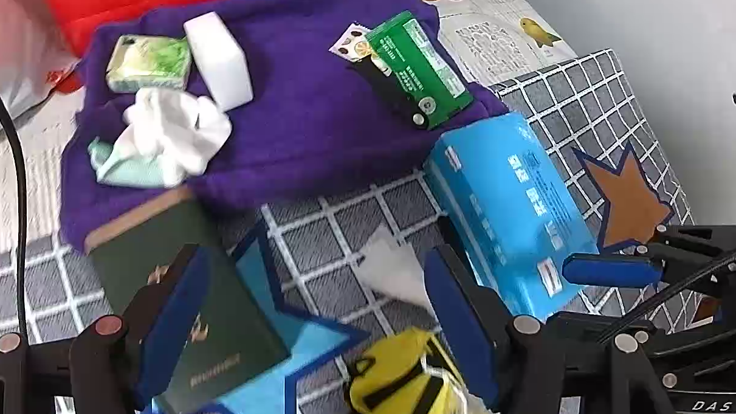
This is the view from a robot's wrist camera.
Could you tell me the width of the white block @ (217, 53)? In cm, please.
3.6

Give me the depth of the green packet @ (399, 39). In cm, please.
35.7

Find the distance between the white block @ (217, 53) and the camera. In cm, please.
27.5

